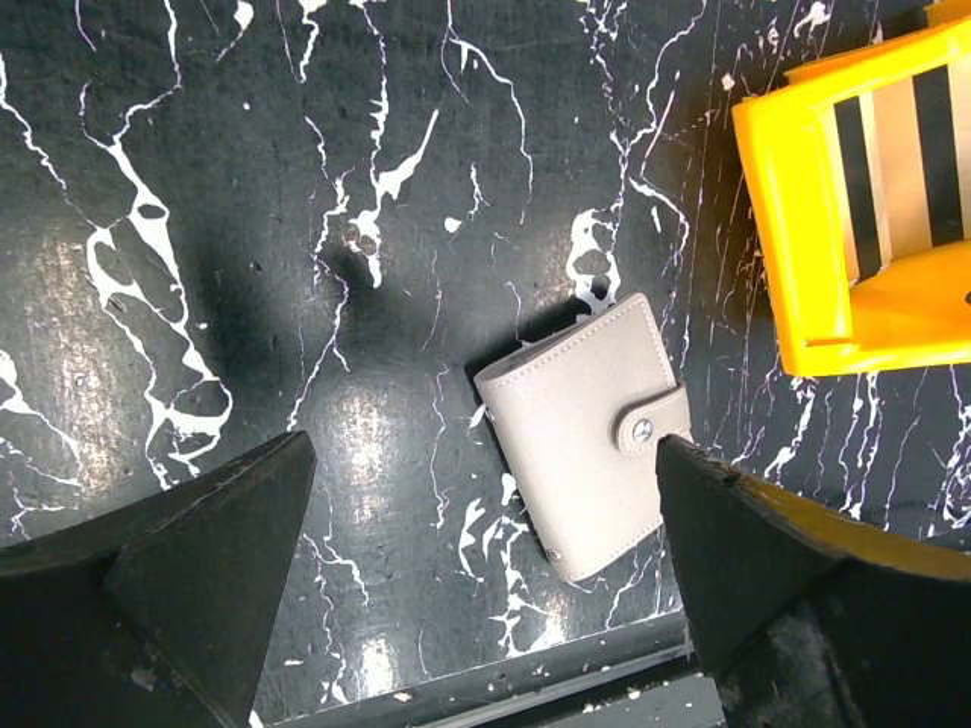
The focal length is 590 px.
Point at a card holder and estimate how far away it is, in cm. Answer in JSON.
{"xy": [581, 402], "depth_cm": 23.4}
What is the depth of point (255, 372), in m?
0.20
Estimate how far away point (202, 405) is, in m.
0.20
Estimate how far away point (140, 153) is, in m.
0.17
